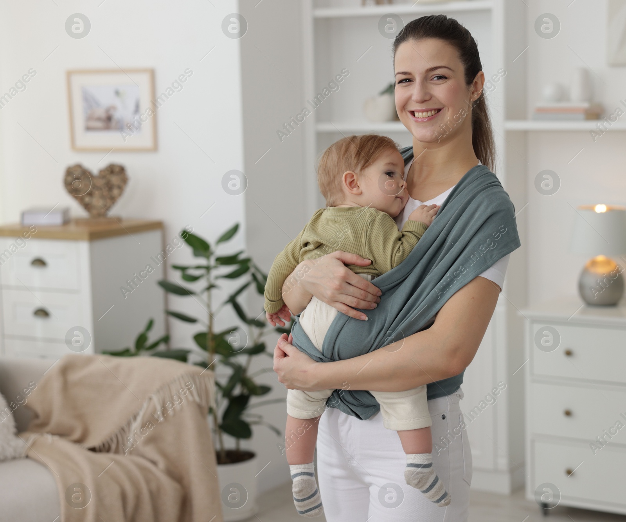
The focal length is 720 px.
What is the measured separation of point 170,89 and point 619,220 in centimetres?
198

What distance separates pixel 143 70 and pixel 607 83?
79.9 inches

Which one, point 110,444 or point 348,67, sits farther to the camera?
point 348,67

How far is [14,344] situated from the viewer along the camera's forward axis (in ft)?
10.6

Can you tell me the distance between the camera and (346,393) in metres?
1.33

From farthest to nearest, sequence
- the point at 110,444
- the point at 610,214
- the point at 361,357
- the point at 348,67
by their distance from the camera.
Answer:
the point at 348,67 → the point at 610,214 → the point at 110,444 → the point at 361,357

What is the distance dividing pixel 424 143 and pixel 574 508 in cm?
232

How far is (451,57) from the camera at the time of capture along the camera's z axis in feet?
4.20

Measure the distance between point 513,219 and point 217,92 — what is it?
7.08 feet

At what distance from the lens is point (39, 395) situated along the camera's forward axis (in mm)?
2531

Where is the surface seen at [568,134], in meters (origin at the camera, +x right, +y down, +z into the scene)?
(1.13, -0.56, 3.19)

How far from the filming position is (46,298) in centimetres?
311

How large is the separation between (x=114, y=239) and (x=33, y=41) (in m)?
1.15

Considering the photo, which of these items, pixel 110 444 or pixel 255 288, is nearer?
pixel 110 444

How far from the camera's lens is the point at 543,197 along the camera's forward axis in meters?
3.25

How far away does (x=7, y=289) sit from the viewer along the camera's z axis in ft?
10.5

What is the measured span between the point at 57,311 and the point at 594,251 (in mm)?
2241

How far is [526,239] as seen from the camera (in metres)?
3.31

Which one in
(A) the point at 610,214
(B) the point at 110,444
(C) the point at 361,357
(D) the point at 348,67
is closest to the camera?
(C) the point at 361,357

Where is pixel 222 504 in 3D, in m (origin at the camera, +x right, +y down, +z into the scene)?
(-0.34, 0.91, 2.70)

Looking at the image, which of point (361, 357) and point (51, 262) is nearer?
point (361, 357)

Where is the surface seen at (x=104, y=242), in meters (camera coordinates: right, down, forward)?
(-0.89, -0.08, 3.07)

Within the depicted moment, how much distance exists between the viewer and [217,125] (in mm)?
3143
